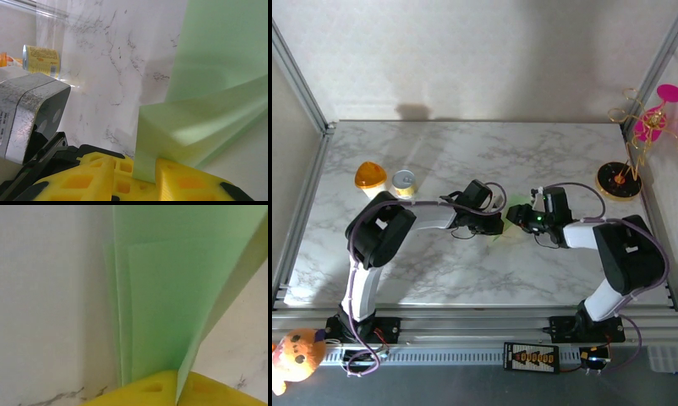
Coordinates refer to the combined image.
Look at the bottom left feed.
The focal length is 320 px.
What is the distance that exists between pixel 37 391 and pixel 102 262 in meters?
0.032

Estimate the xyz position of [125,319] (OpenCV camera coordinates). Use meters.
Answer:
(-0.002, 0.003, 0.082)

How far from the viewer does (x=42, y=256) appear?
70mm

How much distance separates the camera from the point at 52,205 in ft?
0.225

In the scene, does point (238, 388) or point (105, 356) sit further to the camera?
point (238, 388)

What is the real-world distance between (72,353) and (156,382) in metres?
0.022

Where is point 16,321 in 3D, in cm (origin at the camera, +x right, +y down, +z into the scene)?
(-2.4, 0.3, 7.0)

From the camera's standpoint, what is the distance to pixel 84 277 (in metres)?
0.075

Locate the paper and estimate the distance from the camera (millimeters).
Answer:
(191, 216), 83 millimeters

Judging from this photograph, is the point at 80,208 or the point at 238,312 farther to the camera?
the point at 238,312

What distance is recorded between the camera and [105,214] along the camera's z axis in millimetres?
75

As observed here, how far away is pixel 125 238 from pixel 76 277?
0.015 metres

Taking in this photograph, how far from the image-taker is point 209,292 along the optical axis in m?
0.091

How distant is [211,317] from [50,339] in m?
0.046

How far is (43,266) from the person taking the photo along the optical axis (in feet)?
0.231

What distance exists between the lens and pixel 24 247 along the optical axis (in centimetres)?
6.8

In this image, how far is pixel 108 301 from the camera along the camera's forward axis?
3.13 inches
